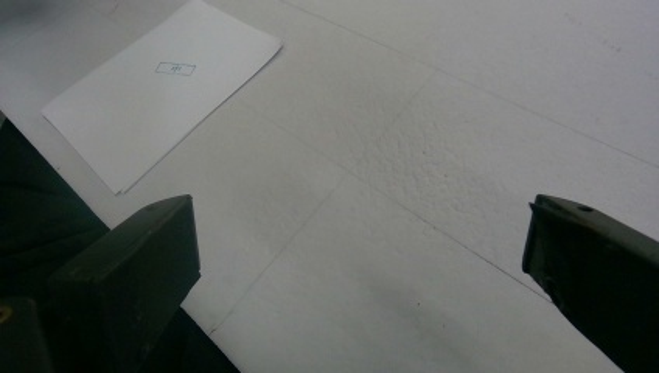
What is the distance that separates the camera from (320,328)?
154 mm

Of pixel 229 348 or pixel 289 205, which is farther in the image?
pixel 289 205

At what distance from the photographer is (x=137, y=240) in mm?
66

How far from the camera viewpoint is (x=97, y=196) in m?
0.20

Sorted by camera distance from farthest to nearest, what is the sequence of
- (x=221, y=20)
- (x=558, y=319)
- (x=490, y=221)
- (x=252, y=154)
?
(x=221, y=20)
(x=252, y=154)
(x=490, y=221)
(x=558, y=319)

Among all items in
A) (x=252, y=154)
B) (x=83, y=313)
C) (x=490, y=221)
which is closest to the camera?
(x=83, y=313)

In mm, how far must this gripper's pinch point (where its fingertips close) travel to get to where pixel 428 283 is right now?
70

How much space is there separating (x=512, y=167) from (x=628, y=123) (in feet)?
0.23

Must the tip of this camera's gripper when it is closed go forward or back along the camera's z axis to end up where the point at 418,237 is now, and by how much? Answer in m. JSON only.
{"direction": "forward", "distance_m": 0.055}

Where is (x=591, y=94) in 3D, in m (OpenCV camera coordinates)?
(0.152, -0.053, 0.194)

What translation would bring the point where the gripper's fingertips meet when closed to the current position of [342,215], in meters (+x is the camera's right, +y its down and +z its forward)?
(-0.002, 0.009, 0.065)

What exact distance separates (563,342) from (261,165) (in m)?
0.17

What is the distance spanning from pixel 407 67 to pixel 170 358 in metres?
0.21

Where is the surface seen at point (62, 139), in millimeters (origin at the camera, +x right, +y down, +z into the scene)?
(-179, -32, 226)

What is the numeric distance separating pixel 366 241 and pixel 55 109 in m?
0.24

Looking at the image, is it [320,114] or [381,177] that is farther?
[320,114]

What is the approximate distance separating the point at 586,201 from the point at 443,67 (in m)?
0.11

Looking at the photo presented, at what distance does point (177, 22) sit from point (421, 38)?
0.623ft

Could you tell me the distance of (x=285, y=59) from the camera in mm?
235

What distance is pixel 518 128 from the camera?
189 mm

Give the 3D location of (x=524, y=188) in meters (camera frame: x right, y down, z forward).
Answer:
(0.100, 0.001, 0.173)

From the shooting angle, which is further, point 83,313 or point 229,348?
point 229,348

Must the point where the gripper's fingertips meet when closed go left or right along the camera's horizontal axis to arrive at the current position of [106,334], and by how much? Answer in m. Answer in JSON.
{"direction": "left", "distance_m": 0.046}

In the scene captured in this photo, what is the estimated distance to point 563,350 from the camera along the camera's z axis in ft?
0.46

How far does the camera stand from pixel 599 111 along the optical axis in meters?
0.19

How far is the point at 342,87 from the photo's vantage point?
217 millimetres

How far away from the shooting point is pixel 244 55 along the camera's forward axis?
0.24 m
